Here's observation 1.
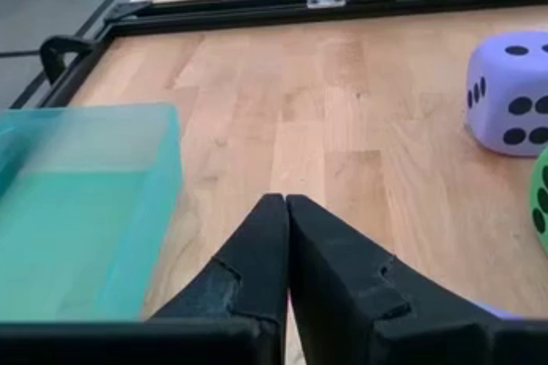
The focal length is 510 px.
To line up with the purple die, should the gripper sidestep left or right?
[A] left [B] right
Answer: B
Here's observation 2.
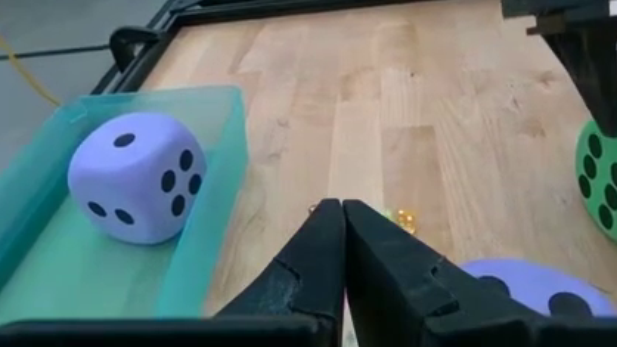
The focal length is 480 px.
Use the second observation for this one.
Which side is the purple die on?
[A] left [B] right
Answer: A
